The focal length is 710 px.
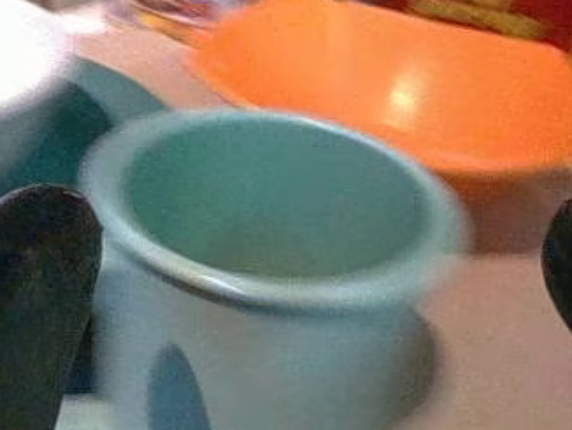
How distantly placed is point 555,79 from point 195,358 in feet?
0.876

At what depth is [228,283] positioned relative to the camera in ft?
0.442

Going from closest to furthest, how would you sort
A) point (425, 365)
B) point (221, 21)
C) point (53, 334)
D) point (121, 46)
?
point (53, 334)
point (425, 365)
point (221, 21)
point (121, 46)

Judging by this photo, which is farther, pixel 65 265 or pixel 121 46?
pixel 121 46

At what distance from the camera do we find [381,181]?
0.615 ft

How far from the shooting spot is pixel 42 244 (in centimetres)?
8.0

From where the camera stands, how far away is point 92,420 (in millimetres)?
184

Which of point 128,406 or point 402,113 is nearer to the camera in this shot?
point 128,406

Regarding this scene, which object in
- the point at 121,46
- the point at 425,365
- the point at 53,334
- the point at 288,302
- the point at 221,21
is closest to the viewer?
the point at 53,334

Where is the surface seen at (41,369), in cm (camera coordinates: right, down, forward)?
(-2.7, 1.7, 7.8)

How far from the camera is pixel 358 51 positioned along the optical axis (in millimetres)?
383

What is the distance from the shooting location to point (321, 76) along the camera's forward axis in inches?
14.72

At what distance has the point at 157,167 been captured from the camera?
17.9cm

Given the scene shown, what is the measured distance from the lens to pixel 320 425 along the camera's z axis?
0.157m

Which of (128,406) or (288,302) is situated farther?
(128,406)

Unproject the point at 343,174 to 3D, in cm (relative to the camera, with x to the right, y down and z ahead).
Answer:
(1.5, -1.1, 19.4)

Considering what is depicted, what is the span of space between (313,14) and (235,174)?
219 mm

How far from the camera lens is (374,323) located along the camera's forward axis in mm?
144

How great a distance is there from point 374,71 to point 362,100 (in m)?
0.020

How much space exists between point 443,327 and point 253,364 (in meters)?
0.126

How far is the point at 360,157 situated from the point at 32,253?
0.126m

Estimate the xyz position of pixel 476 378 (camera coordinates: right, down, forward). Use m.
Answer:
(0.061, 0.052, 0.234)

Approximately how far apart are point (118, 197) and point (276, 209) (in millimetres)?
56
